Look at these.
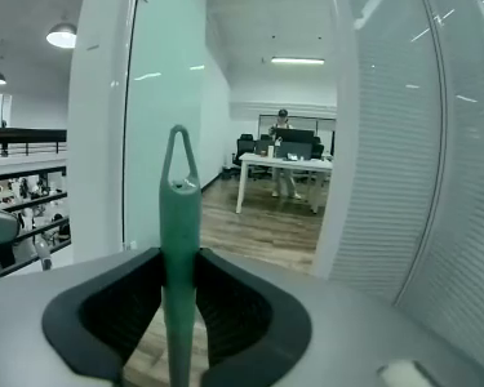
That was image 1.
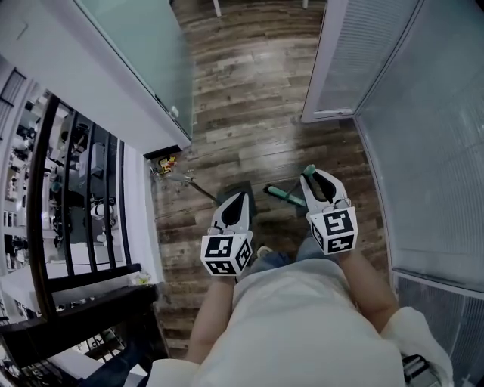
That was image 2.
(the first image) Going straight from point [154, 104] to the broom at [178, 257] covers 103 centimetres.
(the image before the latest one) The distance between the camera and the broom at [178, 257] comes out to 10 centimetres.
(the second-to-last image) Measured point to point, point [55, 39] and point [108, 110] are 232 centimetres apart.
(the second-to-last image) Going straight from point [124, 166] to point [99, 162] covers 13 centimetres.
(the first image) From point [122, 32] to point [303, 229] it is 255 centimetres.
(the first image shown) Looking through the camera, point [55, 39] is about 119 centimetres away.
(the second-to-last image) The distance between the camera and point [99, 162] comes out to 74 centimetres.
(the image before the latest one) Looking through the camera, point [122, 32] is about 58 centimetres away.
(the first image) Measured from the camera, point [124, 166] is 77 centimetres away.
